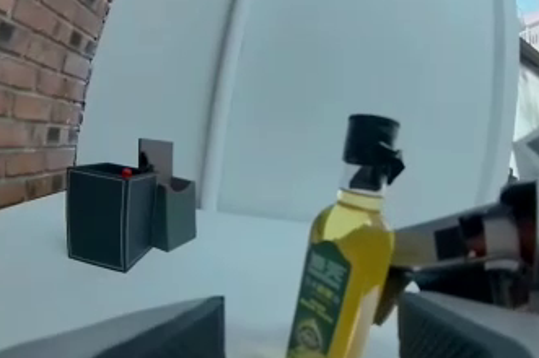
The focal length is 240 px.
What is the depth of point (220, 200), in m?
0.606
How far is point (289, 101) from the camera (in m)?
0.609
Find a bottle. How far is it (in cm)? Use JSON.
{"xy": [350, 236], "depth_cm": 13.0}
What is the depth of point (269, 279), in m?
0.320
